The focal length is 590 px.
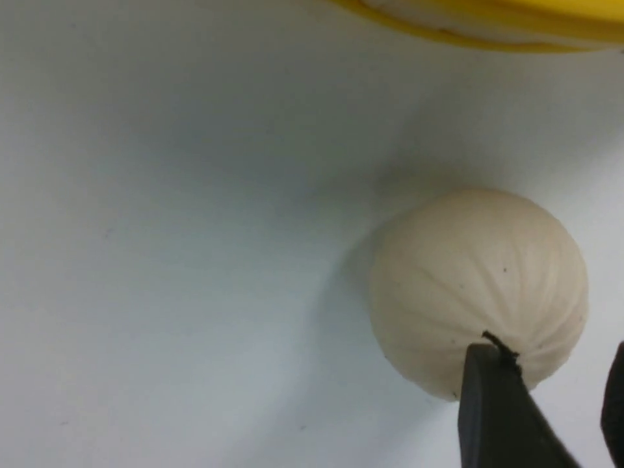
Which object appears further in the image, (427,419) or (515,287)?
(427,419)

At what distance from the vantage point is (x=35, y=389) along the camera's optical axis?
0.160 metres

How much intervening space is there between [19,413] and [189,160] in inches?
3.33

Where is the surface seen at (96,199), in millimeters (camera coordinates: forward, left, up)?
(147, 53, 9)

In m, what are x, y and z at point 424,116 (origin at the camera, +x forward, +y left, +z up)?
(0.144, -0.028, 0.029)

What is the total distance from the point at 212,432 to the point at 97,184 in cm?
7.5

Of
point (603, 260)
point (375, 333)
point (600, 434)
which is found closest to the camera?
point (600, 434)

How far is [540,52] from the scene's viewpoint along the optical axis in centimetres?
13.6

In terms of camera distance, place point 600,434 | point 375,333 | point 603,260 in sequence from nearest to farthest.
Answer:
point 600,434 → point 375,333 → point 603,260

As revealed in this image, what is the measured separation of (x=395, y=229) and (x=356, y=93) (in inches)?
1.36

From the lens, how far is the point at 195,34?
138 millimetres

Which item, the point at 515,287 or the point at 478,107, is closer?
the point at 515,287

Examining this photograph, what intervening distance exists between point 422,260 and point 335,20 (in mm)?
60

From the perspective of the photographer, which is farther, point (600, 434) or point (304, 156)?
point (304, 156)

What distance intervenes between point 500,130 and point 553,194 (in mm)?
22

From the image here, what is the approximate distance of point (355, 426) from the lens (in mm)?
166

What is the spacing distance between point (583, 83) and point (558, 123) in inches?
0.44

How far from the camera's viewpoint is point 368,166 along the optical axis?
14.7 cm

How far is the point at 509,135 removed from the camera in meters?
0.146

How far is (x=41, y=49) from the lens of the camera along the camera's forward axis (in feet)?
0.453

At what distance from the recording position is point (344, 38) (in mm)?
139

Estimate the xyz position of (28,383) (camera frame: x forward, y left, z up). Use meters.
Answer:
(0.160, 0.076, -0.040)

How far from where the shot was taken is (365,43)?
140 millimetres
